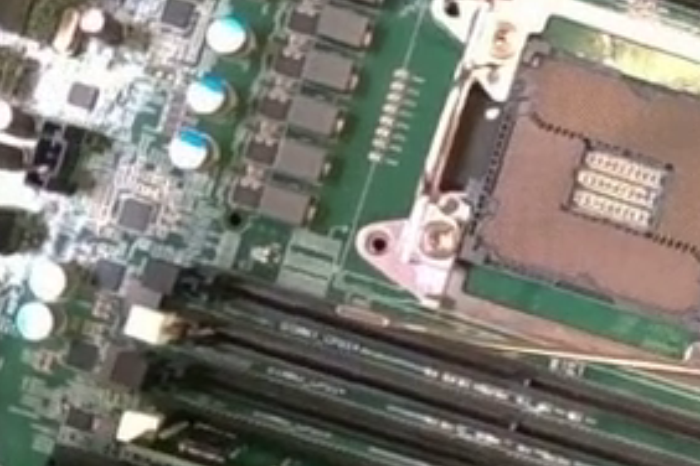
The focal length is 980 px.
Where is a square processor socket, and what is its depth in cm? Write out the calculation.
Pixel: (619, 194)
Edge pixels: (585, 291), (653, 84)
Size in the image = sqrt((653 - 585)^2 + (291 - 84)^2) = 218 px
Actual size: about 4.9 cm
Distance from the camera = focal length * actual size / size in the image = 980 * 4.9 / 218 = 22.0 cm
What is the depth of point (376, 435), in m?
0.214
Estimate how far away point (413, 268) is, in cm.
21.9
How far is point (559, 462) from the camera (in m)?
0.219
